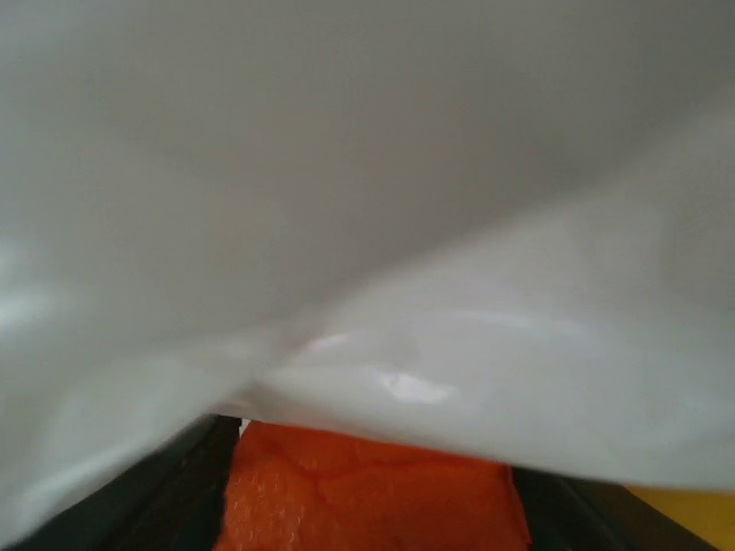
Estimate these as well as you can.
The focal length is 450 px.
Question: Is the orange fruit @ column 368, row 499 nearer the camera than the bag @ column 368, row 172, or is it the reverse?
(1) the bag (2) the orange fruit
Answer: (2)

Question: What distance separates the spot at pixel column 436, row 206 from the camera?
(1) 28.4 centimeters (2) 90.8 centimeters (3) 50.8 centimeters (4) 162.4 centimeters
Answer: (1)

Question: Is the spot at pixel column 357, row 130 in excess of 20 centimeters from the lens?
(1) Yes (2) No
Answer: (1)

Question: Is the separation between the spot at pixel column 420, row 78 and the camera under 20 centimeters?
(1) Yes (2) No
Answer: (2)

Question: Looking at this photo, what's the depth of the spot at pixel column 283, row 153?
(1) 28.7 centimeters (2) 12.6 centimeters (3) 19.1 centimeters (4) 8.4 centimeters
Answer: (1)

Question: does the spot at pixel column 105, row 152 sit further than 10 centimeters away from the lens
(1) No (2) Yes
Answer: (2)

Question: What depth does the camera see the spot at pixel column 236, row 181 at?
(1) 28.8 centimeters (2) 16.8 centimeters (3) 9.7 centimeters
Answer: (1)

